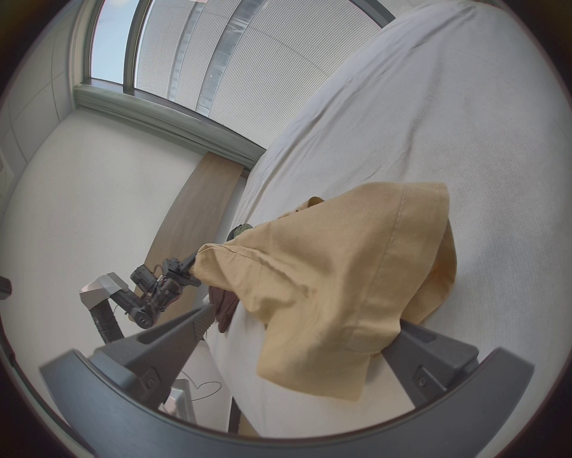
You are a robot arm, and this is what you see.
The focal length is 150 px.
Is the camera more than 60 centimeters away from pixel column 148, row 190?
Yep
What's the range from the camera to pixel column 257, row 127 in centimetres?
118.8
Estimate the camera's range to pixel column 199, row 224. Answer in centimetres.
105.4
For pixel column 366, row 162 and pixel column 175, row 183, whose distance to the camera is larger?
pixel column 175, row 183
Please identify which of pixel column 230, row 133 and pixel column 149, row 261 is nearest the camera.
pixel column 149, row 261
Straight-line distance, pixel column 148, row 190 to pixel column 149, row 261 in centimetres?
58.3
